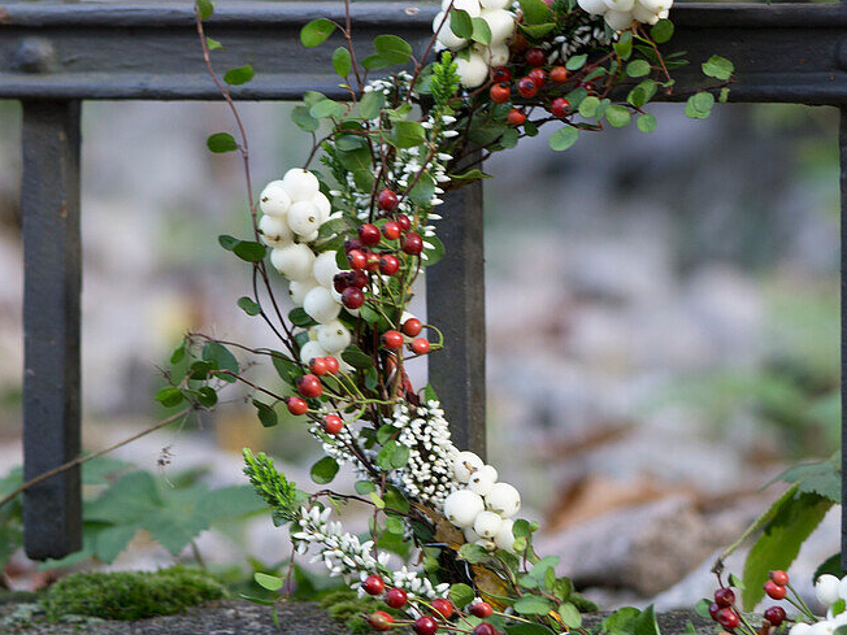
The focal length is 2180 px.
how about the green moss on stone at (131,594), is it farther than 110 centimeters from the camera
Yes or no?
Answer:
No.
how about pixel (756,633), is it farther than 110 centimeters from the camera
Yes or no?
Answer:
No.
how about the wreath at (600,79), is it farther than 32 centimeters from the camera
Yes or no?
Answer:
Yes.
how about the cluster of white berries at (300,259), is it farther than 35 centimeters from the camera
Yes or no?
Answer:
Yes.
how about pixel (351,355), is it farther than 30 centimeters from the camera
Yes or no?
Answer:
Yes.
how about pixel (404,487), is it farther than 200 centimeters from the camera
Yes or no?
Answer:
No.
